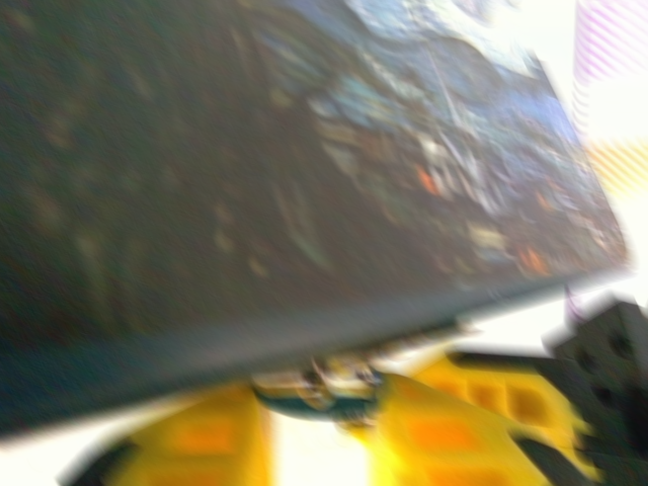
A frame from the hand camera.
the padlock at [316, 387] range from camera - 0.08 meters
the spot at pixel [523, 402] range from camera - 0.12 meters
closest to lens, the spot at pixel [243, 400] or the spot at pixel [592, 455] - the spot at pixel [243, 400]
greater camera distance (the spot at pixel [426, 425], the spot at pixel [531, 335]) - the spot at pixel [531, 335]
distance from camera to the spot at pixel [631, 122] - 0.50 meters
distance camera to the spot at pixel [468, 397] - 0.12 meters
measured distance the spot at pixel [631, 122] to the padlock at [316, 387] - 0.61 meters
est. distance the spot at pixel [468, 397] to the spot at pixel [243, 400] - 0.08 meters
